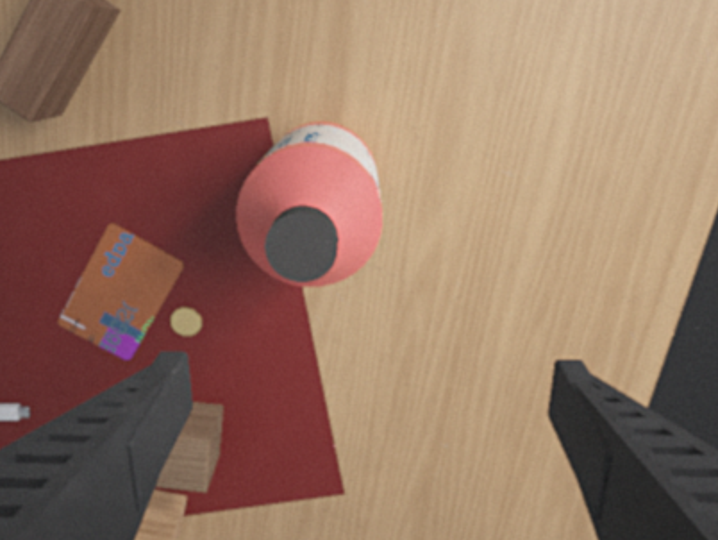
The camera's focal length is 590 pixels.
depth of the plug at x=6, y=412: That's 42.9 cm.
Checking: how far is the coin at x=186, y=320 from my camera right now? Around 40.8 cm.
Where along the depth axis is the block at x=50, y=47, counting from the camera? 31.2 cm.
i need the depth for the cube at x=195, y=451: Its depth is about 39.7 cm.
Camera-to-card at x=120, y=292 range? Estimated at 40.2 cm.
